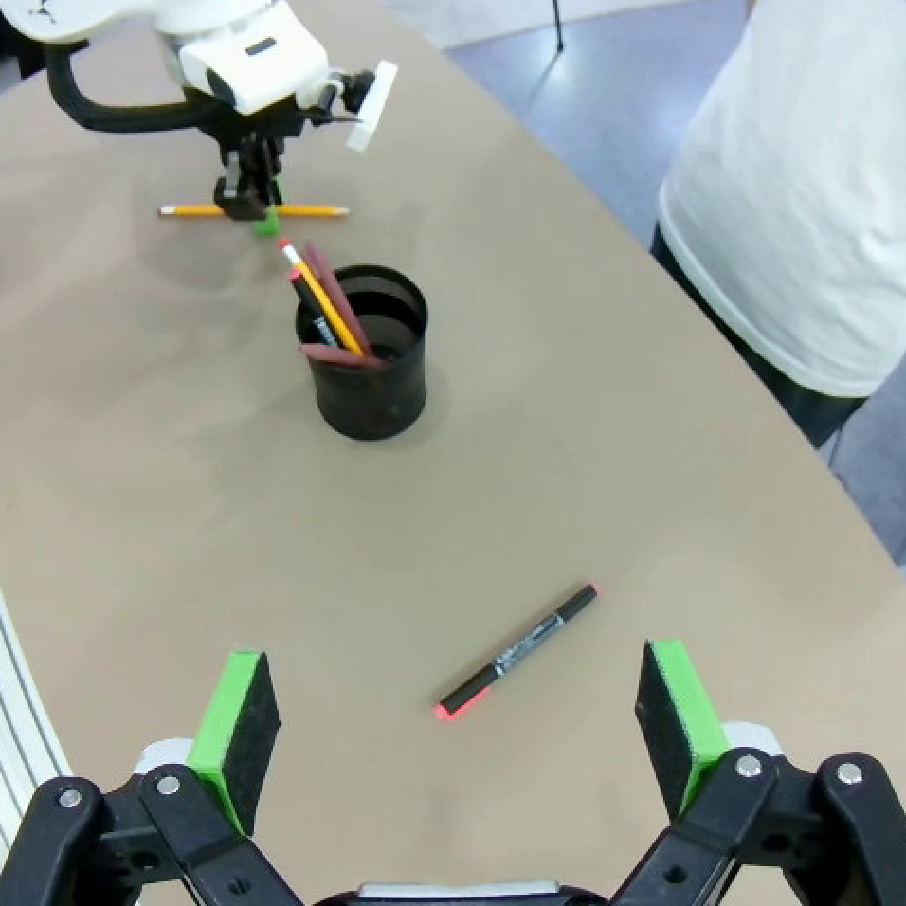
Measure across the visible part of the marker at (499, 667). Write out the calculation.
Real size: about 13.4 cm
Endpoints: (438, 717), (598, 590)
Apparent size = sqrt((598 - 438)^2 + (717 - 590)^2) = 204 px
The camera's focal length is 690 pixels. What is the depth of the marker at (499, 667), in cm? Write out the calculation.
Depth = focal length * real size / apparent size = 690 * 13.4 / 204 = 45.3 cm
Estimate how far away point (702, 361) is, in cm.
52.8
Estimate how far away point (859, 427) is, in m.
1.595
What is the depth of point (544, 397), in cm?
51.1
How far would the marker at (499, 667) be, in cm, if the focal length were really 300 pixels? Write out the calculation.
Depth = focal length * real size / apparent size = 300 * 13.4 / 204 = 19.7 cm
